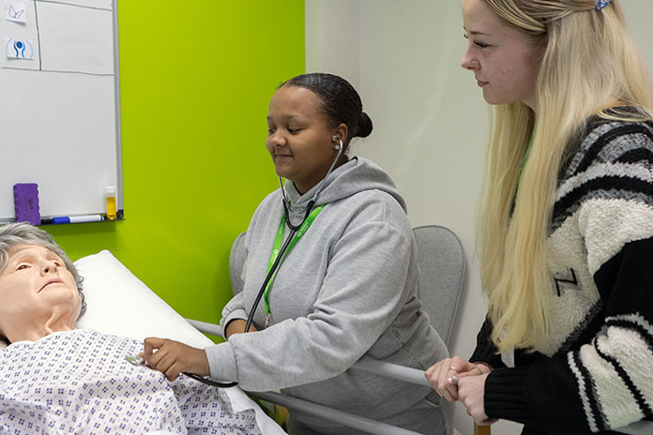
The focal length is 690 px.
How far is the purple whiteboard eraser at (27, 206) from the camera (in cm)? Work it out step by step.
Edge pixels: (27, 182), (30, 224)
Real span across the view ~ 12.5 cm
Span in the image = sqrt((30 - 27)**2 + (224 - 182)**2) = 42 px
Depth = focal length * real span / span in the image = 690 * 12.5 / 42 = 205.4 cm
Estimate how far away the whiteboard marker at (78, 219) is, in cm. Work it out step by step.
Edge pixels: (45, 222), (104, 218)
Real span across the view ~ 18.6 cm
Span in the image = sqrt((104 - 45)**2 + (222 - 218)**2) = 59 px
Depth = focal length * real span / span in the image = 690 * 18.6 / 59 = 217.5 cm
